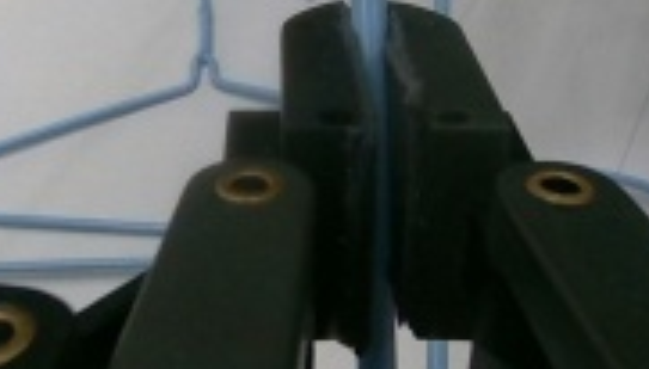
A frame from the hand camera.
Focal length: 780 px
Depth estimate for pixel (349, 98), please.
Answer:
3.7 inches
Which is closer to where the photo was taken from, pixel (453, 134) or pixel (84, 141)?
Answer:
pixel (453, 134)
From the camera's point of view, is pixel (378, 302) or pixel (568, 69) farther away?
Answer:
pixel (568, 69)
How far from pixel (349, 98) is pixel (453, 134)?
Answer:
0.6 inches
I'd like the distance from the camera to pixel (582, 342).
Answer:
2.5 inches
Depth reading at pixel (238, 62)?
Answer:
14.6 inches
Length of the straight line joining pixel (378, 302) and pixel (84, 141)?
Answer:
11.0 inches
